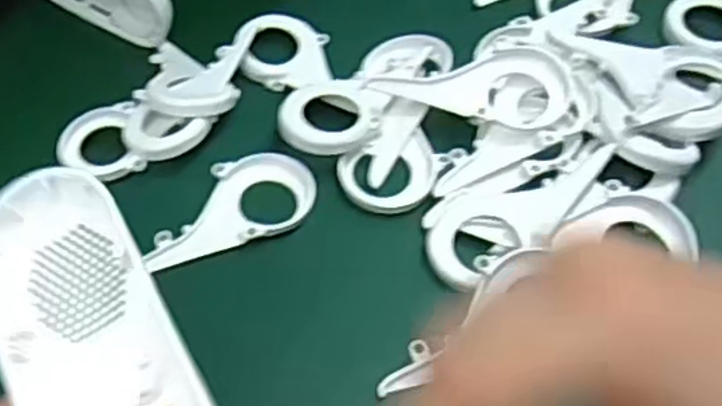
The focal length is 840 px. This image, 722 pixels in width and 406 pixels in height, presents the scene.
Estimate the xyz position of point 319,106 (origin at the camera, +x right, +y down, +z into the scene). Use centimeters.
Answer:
(-2.2, -4.7, 41.5)

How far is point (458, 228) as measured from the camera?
389 millimetres

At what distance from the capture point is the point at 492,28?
1.524 ft

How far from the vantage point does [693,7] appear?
47.6 cm

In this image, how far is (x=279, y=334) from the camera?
376mm

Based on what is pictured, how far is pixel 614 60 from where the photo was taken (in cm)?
44.1

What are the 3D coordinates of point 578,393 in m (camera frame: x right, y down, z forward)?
(0.050, 0.045, 0.209)

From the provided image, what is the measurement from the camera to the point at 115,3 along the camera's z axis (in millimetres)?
474

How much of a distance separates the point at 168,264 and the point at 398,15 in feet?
0.654

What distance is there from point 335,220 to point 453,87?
90 mm

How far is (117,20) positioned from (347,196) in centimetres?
18.8

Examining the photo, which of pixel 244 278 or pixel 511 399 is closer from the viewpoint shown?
pixel 511 399

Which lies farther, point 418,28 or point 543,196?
point 418,28

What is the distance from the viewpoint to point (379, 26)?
0.470 meters

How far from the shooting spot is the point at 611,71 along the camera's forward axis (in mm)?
437

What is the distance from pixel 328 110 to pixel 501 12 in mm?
124

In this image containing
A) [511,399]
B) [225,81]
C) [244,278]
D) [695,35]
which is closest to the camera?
[511,399]

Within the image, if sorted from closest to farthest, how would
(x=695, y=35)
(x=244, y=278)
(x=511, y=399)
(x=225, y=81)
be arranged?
1. (x=511, y=399)
2. (x=244, y=278)
3. (x=225, y=81)
4. (x=695, y=35)

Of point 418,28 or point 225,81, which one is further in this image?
point 418,28

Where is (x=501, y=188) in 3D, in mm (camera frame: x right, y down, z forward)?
(63, -7, 405)

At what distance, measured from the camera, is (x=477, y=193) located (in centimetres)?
40.1

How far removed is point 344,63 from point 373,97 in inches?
1.44

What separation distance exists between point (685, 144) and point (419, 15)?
15.0 cm
